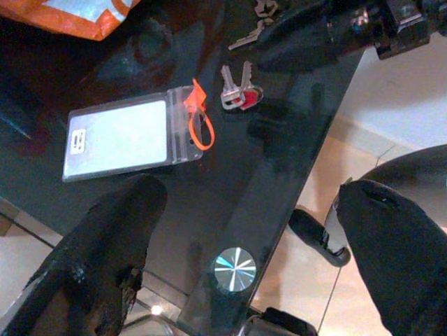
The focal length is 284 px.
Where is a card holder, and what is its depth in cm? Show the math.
Pixel: (125, 137)
Edges: (66, 145), (188, 123)
Size in pixels = √((188 - 66)² + (145 - 123)²) = 124 px
True size ≈ 10.3 cm
Depth = focal length · true size / size in pixels = 284 · 10.3 / 124 = 23.6 cm
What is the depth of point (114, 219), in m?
0.070
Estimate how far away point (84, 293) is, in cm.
5.8
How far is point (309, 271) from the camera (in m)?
0.753
